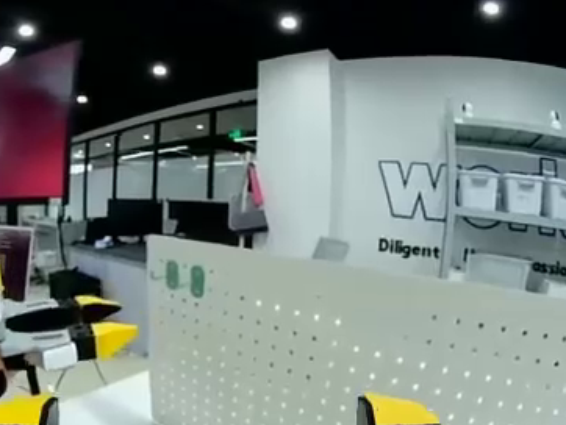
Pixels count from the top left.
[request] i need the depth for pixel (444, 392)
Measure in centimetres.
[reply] 27.9 cm
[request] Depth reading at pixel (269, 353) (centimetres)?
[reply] 38.3 cm
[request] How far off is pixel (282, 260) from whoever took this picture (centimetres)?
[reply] 37.6 cm
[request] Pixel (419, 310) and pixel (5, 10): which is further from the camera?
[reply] pixel (5, 10)
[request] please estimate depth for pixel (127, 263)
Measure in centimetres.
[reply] 220.1 cm
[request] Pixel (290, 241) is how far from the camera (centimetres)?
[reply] 276.5 cm
